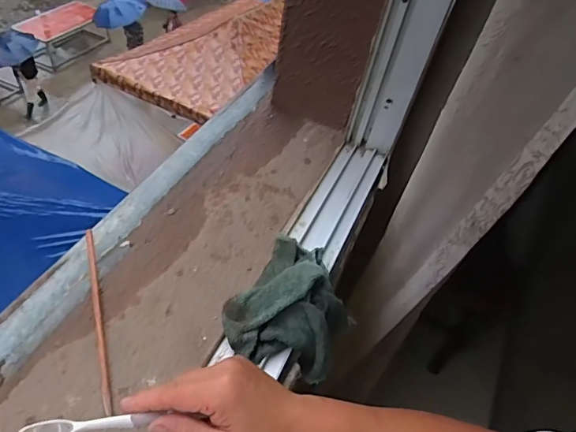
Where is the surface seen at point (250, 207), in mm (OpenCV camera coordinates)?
(-49, -11, 579)

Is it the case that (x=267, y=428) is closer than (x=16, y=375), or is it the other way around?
(x=267, y=428)

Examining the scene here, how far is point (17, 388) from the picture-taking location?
0.396m

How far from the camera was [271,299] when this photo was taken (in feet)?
1.434

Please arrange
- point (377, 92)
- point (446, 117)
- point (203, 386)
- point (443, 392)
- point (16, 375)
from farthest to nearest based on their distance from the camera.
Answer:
1. point (443, 392)
2. point (377, 92)
3. point (446, 117)
4. point (16, 375)
5. point (203, 386)

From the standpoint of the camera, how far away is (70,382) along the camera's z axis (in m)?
0.403

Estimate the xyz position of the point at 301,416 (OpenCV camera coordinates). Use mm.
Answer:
(11, 161, 355)

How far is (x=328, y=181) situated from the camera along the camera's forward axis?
0.625 metres

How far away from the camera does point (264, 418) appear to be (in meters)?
0.336

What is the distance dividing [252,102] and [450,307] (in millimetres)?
947

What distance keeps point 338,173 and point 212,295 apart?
0.867ft

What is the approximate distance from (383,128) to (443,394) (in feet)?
3.466

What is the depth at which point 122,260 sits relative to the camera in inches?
19.66

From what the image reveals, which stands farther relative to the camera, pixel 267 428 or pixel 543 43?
pixel 543 43

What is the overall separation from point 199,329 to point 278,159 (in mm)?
288

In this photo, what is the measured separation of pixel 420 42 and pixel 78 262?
0.476 m

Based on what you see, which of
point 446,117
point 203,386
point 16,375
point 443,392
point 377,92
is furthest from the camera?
point 443,392

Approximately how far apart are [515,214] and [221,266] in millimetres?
1072

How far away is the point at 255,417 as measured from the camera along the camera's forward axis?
1.089ft

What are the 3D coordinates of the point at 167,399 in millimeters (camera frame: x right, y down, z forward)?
(-89, 136, 328)

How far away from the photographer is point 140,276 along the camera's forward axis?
1.589 ft

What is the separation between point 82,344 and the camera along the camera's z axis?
42.7 cm

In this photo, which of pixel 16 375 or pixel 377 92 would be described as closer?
pixel 16 375
